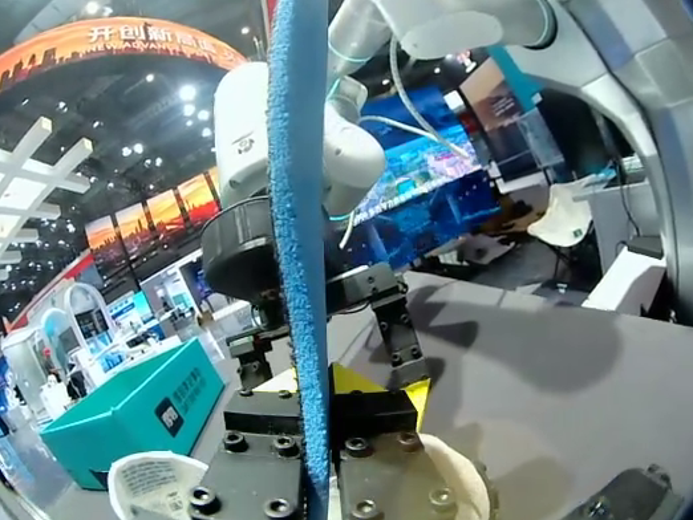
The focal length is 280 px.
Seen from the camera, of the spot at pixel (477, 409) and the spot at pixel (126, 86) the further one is the spot at pixel (126, 86).
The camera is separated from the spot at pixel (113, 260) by 5.3 metres.
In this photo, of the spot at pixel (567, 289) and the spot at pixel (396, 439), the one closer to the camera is the spot at pixel (396, 439).
